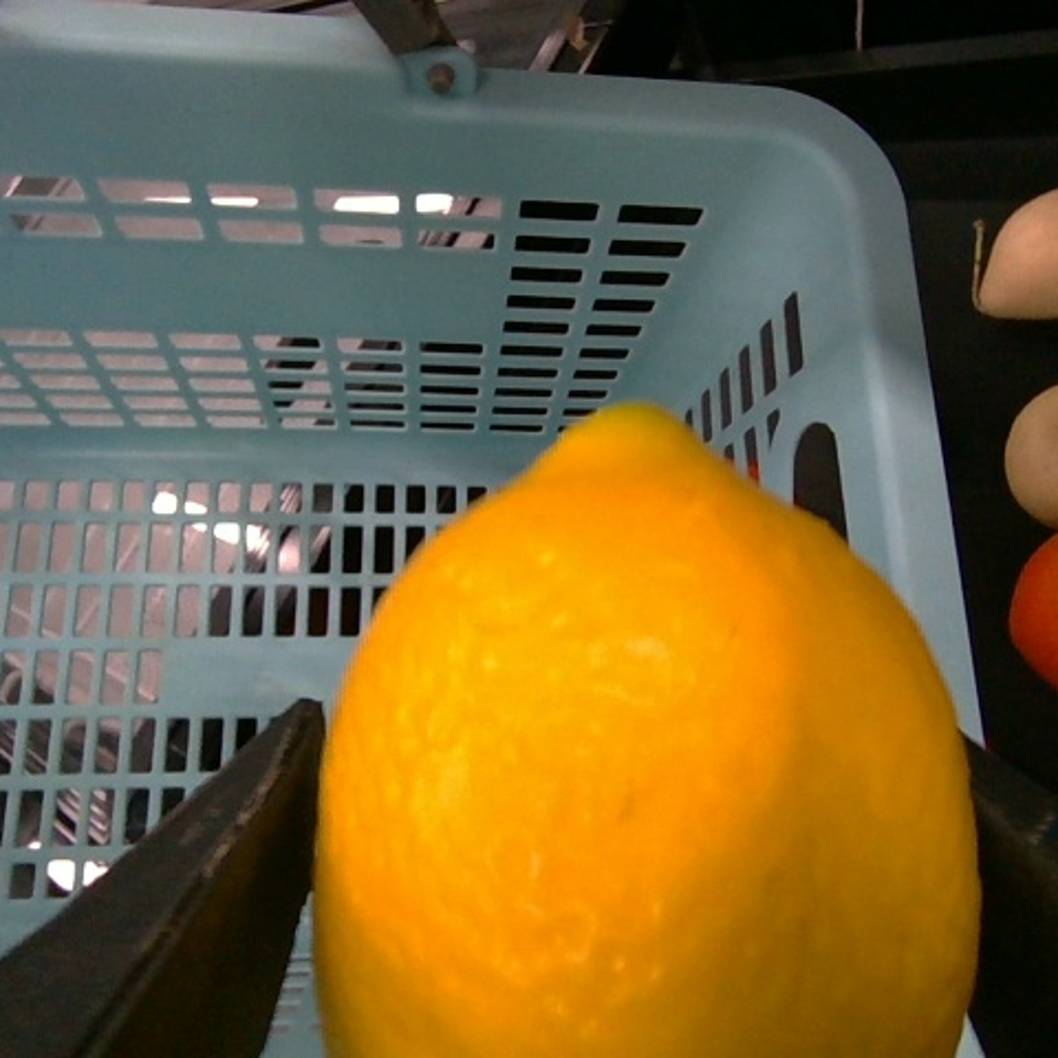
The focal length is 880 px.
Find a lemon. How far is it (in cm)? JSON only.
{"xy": [651, 752], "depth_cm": 6.5}
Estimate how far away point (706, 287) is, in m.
0.28
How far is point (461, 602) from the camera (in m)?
0.07
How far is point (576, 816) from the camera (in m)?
0.06
